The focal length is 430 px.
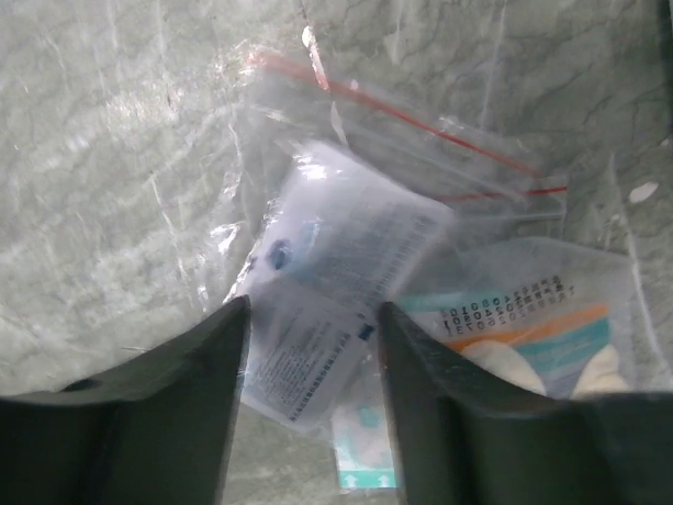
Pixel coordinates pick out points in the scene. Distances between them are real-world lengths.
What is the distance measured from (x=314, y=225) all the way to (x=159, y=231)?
0.056 m

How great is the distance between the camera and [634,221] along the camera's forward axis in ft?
0.456

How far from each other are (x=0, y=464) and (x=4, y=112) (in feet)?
0.472

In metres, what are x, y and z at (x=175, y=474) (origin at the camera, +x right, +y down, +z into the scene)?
(-0.030, 0.041, 0.077)

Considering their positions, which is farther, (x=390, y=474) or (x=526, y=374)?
(x=390, y=474)

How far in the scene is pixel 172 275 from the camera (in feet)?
0.518

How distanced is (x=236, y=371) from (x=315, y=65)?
0.094 meters

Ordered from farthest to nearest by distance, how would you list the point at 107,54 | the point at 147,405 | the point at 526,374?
the point at 526,374, the point at 107,54, the point at 147,405

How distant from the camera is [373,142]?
13.6 cm

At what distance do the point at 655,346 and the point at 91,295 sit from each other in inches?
8.30

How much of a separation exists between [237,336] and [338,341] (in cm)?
4.4

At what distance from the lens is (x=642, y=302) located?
0.487 feet

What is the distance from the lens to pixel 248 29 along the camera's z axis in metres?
0.127

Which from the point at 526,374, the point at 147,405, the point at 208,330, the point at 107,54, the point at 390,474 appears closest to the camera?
the point at 147,405

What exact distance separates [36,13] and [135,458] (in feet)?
0.455

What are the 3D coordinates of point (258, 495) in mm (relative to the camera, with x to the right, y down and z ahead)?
(-36, 112, 195)

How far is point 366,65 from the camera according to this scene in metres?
0.129

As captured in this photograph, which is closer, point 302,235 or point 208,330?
point 208,330

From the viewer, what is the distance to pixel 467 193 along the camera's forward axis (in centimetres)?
14.0

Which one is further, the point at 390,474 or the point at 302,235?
the point at 390,474

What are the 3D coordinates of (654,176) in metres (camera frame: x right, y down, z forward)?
(0.099, -0.024, 0.134)

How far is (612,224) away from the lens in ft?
0.459

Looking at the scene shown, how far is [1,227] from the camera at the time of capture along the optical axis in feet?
0.512
